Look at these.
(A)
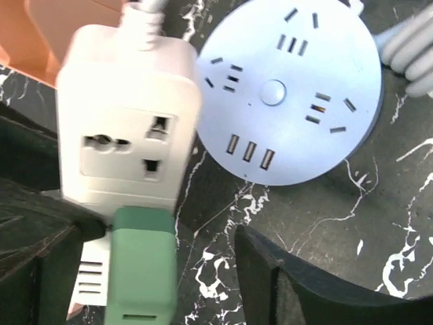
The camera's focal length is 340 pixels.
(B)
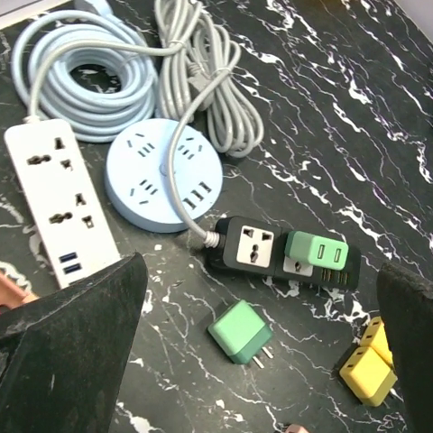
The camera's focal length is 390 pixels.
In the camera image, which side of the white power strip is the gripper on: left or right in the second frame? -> right
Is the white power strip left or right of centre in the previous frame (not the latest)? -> left
